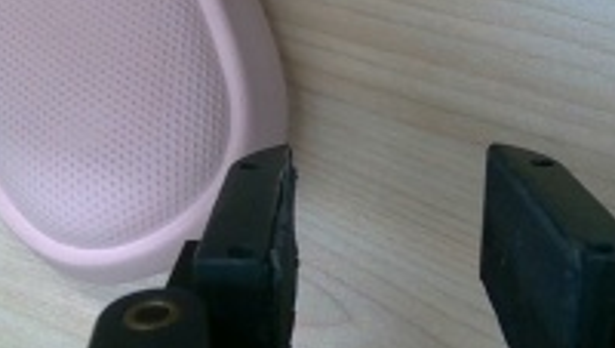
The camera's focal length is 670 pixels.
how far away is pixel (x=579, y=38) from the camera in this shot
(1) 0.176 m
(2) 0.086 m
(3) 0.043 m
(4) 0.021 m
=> 1
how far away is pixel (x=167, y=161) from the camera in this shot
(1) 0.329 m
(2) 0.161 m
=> 2
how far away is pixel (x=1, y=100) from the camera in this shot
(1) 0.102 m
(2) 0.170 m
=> 2
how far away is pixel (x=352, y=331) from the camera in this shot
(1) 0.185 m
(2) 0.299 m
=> 1
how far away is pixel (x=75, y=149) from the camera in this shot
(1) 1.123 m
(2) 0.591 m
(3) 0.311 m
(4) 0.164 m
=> 4
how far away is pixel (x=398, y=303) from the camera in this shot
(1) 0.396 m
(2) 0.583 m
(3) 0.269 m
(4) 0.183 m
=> 4
